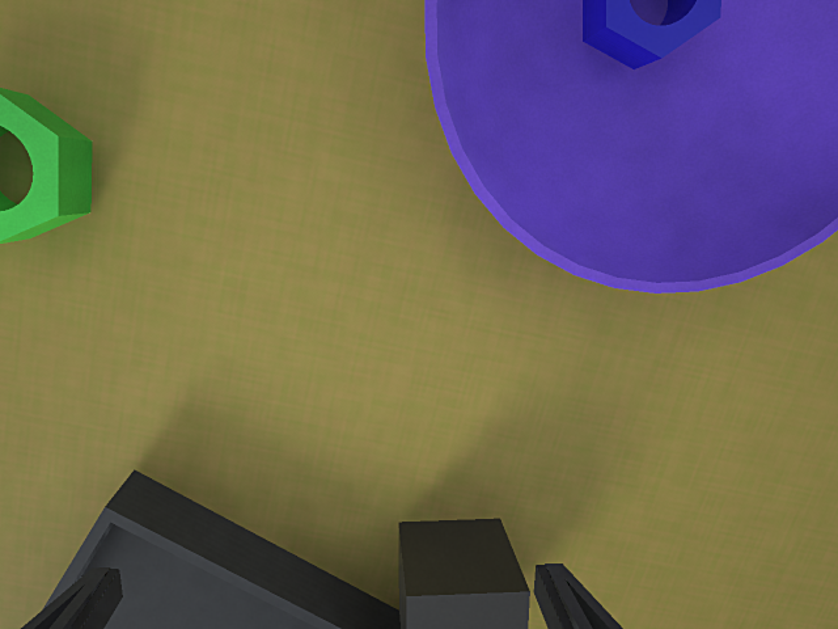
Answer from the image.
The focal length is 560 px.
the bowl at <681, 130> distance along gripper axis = 8.2 centimetres
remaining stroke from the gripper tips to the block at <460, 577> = 5.4 centimetres
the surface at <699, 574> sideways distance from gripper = 13.9 centimetres right
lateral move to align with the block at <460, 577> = 3.7 centimetres right
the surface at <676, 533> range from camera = 21.7 centimetres
